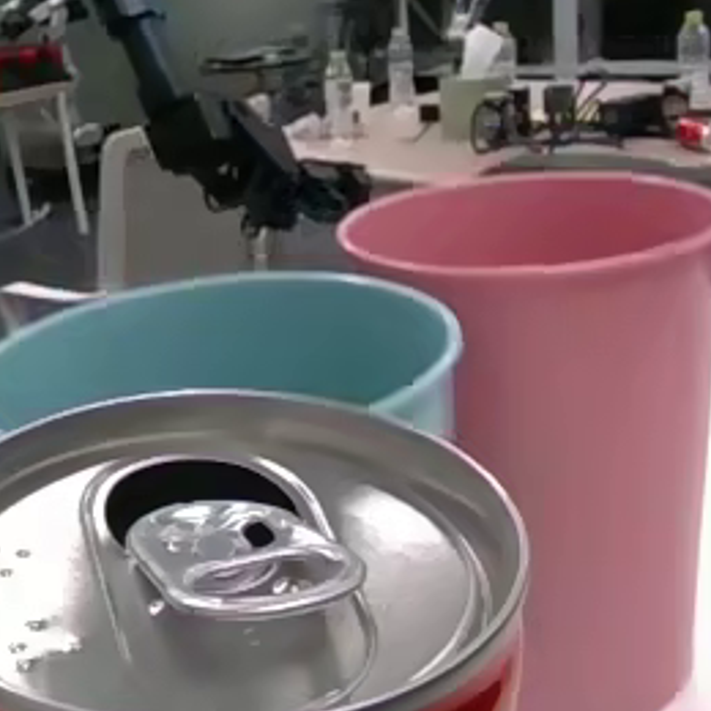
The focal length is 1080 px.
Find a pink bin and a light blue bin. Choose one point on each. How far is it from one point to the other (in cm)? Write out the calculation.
Pink bin: at (592, 340), depth ≈ 39.9 cm
Light blue bin: at (304, 334), depth ≈ 41.8 cm
Gap across the image ≈ 10.6 cm
Depth gap = 41.8 − 39.9 = 1.9 cm
Distance = √(gap across the image² + depth gap²) = √(10.6² + 1.9²) = 10.8 cm
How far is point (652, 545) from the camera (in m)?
0.45
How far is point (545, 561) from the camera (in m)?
0.44
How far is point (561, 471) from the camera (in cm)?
42.2
